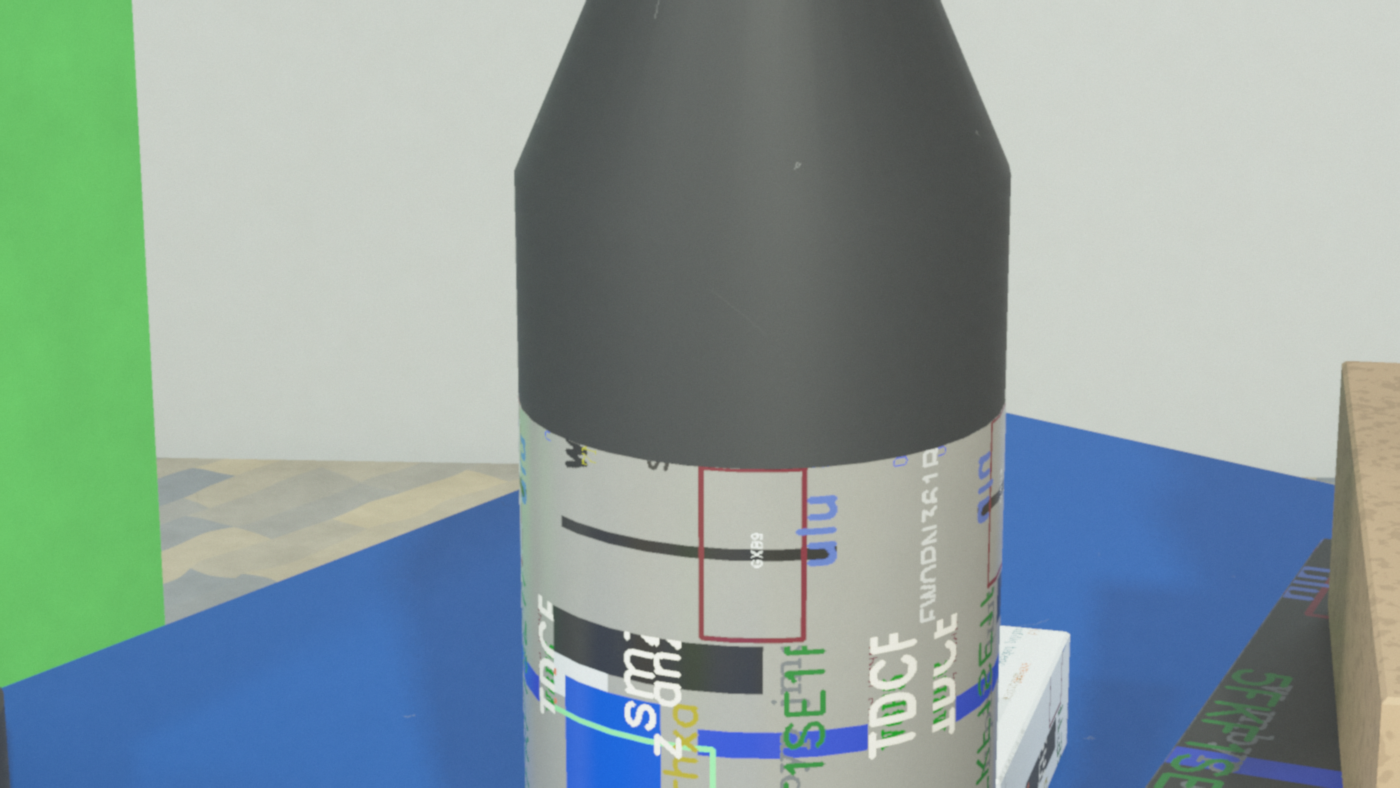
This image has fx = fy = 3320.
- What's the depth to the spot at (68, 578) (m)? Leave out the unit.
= 1.26
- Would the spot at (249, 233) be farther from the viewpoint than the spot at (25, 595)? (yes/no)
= yes
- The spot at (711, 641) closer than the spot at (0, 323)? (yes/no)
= yes
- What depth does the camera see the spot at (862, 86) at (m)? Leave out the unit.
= 0.48
